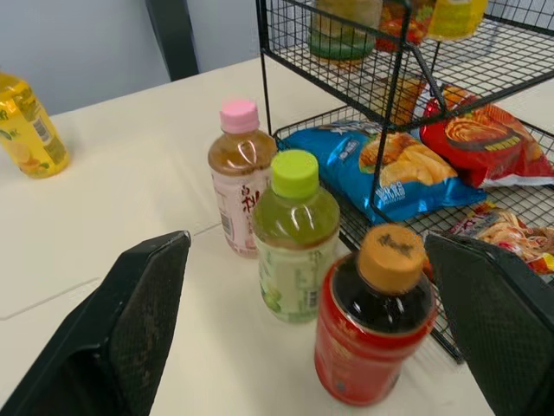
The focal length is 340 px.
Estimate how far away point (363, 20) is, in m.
0.276
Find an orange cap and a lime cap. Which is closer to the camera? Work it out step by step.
Orange cap: pixel (391, 257), depth ~ 16.0 cm
Lime cap: pixel (295, 168), depth ~ 20.7 cm
Comparison: 16.0 < 20.7
Answer: orange cap
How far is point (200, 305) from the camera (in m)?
0.313
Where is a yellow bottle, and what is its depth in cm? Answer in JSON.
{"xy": [456, 19], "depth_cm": 32.4}
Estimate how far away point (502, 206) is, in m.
0.377
